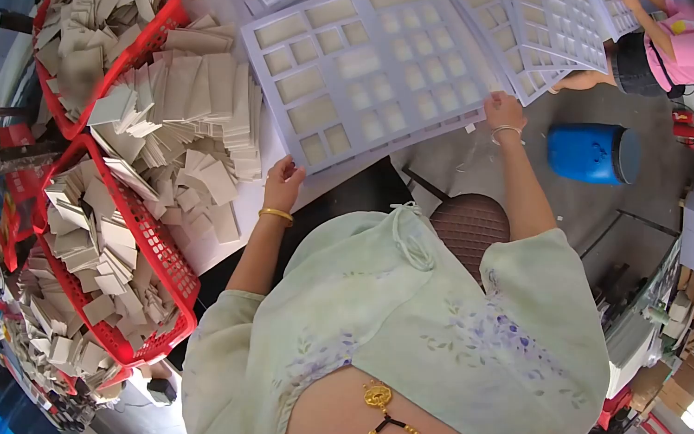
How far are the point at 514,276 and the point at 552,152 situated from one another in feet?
4.351

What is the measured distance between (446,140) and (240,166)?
111.1 cm

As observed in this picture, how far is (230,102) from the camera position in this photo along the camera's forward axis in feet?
1.589

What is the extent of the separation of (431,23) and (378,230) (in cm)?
46.1

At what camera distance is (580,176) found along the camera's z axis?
109.7cm

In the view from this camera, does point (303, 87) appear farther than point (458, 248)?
No

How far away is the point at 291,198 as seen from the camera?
454mm

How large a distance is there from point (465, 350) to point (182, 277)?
0.549m

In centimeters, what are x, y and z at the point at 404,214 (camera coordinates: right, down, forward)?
(8.2, -0.4, 40.3)

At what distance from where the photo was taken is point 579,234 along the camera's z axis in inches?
58.40

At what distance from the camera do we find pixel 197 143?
1.728 feet

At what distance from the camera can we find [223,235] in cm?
60.2

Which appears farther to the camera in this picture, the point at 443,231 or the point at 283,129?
the point at 443,231

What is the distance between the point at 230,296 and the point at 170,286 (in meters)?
0.156

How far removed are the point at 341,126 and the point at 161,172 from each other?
1.274 feet

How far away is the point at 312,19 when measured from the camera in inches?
18.55

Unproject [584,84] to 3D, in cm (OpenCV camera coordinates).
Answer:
(127.3, -72.0, 101.0)

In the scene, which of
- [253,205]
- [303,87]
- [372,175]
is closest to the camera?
[303,87]

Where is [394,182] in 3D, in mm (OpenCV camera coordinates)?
(121, -87, 714)

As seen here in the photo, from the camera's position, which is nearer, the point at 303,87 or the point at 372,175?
the point at 303,87

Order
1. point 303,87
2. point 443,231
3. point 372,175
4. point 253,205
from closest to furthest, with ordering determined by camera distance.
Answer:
point 303,87 < point 253,205 < point 372,175 < point 443,231

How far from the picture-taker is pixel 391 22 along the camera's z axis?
1.600ft

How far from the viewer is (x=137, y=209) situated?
0.490 metres
